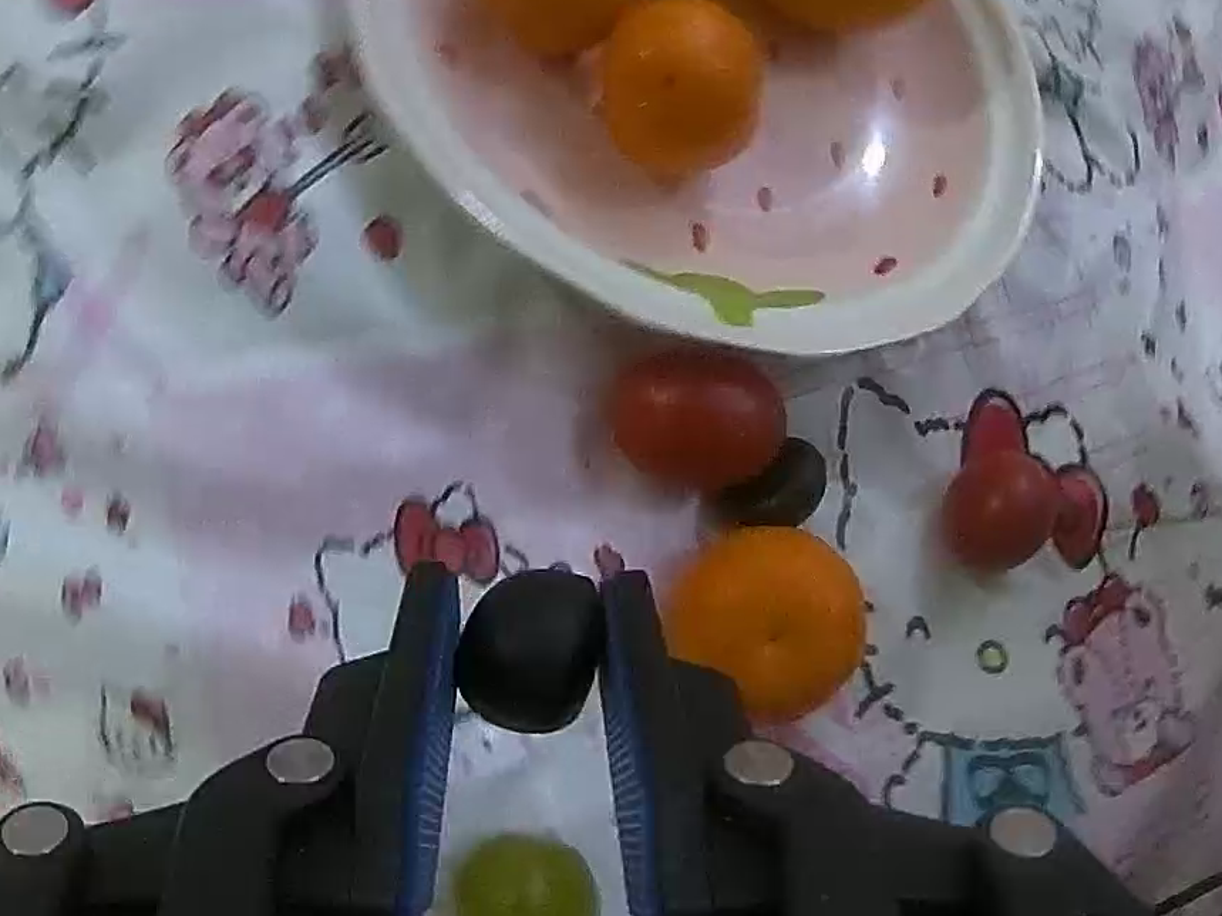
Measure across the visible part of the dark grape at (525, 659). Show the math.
Physical size ≈ 2.3 cm
Edges: (498, 728), (563, 568)
Apparent size = √((563 − 498)² + (728 − 568)²) = 173 px
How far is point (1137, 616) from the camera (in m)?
0.204
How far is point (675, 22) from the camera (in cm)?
18.7
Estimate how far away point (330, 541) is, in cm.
18.4
